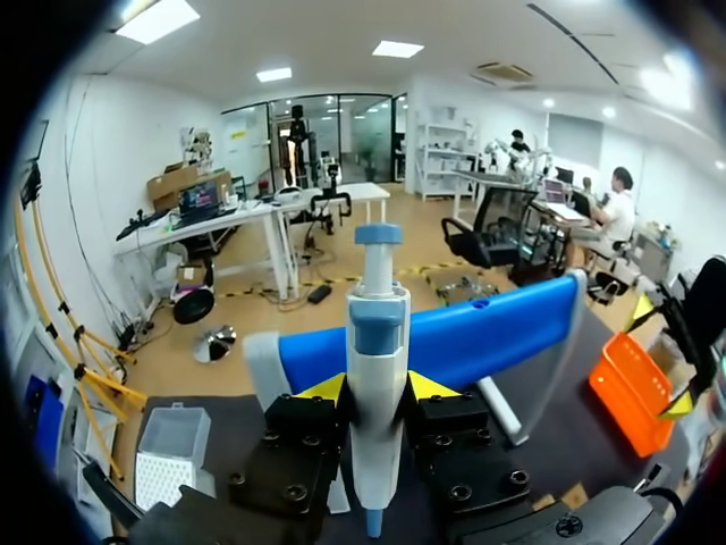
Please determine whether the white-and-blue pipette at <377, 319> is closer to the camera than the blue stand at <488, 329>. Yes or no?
yes
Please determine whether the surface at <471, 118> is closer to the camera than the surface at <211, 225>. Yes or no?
no
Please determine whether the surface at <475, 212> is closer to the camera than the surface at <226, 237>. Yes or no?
no
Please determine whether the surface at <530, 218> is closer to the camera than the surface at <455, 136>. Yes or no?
yes
